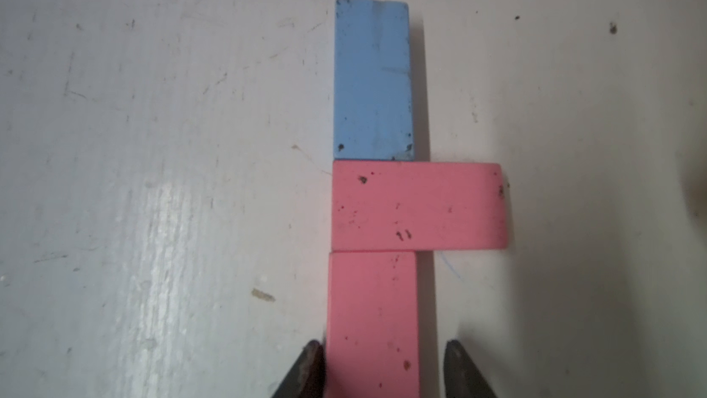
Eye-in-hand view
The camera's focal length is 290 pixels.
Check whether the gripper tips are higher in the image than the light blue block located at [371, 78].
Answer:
no
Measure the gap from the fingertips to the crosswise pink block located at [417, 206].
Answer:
0.048 meters
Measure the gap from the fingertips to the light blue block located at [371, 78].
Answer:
0.089 meters
